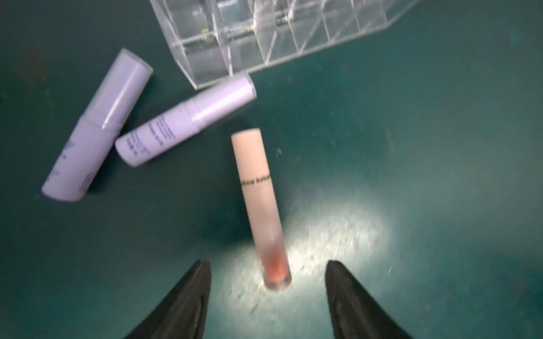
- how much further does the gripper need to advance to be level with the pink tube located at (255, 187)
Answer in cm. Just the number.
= 2.7
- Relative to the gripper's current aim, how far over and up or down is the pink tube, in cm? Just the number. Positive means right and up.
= -0.7, 2.9
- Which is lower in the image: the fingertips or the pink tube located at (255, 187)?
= the fingertips
